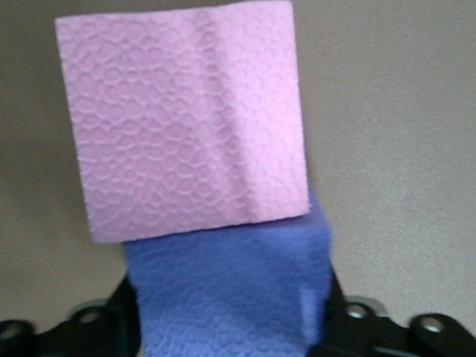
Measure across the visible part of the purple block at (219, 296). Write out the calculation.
Physical size ≈ 5.7 cm
Edges: (139, 310), (332, 277)
Size in the image = √((332 - 139)² + (310 - 277)²) = 196 px
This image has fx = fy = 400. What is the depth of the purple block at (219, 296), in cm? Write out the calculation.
Distance = focal length · physical size / size in the image = 400 · 5.7 / 196 = 11.6 cm
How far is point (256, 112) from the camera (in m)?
0.10
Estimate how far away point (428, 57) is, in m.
0.17
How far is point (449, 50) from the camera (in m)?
0.17
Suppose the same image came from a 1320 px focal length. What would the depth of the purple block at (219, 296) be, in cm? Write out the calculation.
Distance = focal length · physical size / size in the image = 1320 · 5.7 / 196 = 38.4 cm
